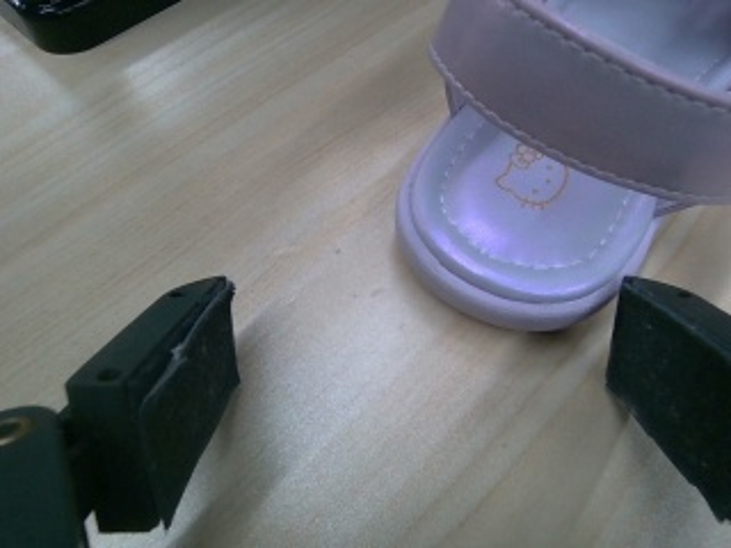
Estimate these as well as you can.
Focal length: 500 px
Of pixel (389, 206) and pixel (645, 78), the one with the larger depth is pixel (389, 206).
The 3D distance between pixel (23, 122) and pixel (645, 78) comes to 15 centimetres.
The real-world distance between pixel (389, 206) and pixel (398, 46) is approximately 6 centimetres.
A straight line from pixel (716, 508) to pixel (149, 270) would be 12 centimetres long.
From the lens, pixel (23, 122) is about 14 centimetres away.
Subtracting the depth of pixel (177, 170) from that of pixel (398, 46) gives 2 centimetres.
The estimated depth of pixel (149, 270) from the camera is 12 centimetres.
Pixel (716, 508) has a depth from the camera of 7 centimetres.
